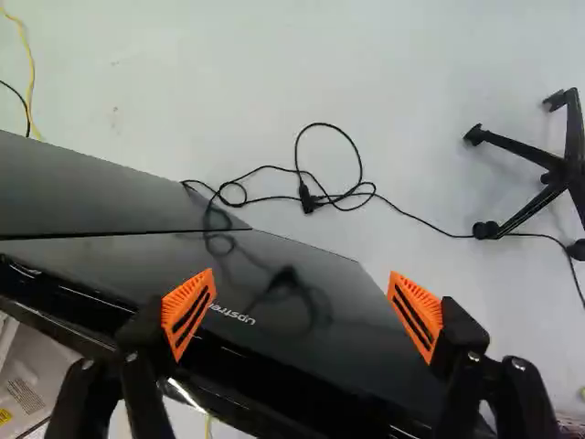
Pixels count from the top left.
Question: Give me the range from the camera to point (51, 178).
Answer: 14.1 inches

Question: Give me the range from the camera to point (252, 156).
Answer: 38.2 inches

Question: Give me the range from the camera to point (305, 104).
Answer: 37.1 inches

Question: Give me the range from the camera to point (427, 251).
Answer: 35.0 inches

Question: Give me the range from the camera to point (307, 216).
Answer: 37.3 inches

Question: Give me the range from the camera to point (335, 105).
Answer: 36.5 inches

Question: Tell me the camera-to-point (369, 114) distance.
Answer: 35.9 inches

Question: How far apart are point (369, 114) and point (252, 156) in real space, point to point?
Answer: 20.9 inches

